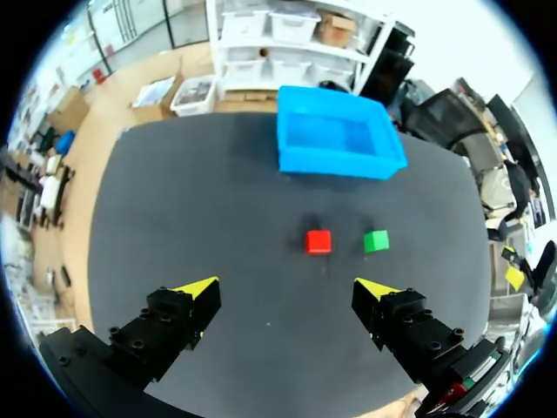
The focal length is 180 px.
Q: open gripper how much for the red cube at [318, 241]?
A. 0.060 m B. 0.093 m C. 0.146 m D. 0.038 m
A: D
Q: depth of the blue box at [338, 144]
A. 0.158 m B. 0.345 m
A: B
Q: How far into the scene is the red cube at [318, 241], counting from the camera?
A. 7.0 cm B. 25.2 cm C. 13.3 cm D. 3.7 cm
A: B
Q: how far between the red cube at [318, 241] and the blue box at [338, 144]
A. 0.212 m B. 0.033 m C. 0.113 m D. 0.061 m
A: A
